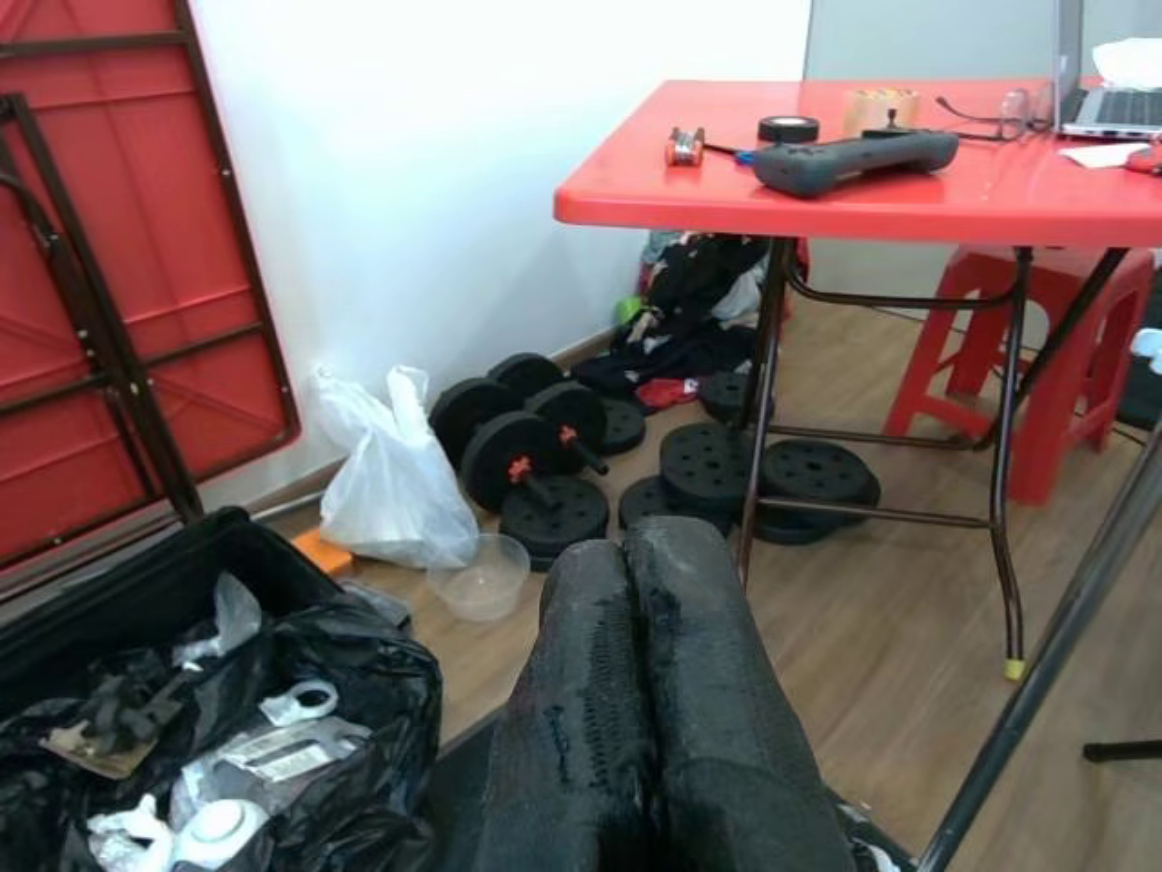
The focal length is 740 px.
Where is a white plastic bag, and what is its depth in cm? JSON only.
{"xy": [393, 504], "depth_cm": 128.4}
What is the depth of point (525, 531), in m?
1.293
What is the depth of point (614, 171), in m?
0.796
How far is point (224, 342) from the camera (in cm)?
115.6
